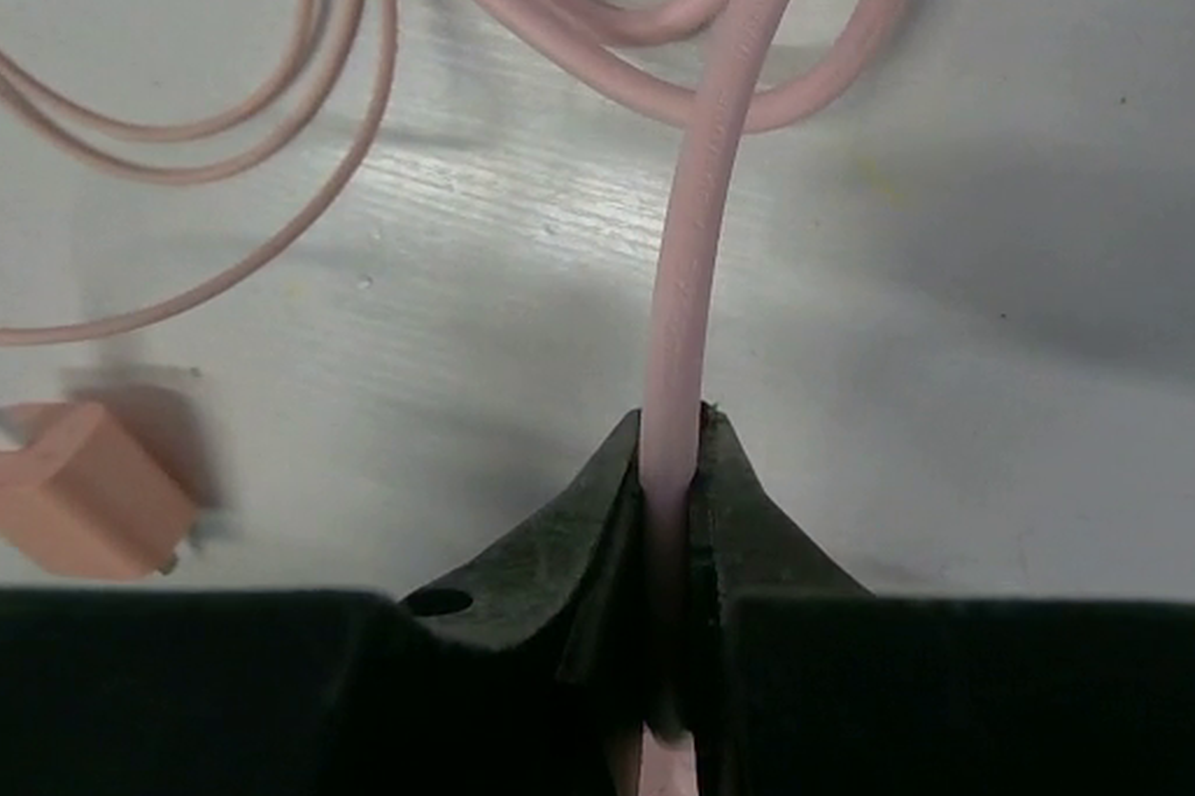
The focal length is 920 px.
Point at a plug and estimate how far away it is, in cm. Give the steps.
Location: (80, 499)
Endpoints: (19, 550), (131, 438)
Size in pixels = sqrt((131 - 19)**2 + (550 - 438)**2) = 158 px
Actual size ~ 4.2 cm
Distance from the camera = focal length * actual size / size in pixels = 920 * 4.2 / 158 = 24.5 cm
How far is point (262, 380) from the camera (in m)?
0.238
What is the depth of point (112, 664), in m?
0.032
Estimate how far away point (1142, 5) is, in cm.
15.8
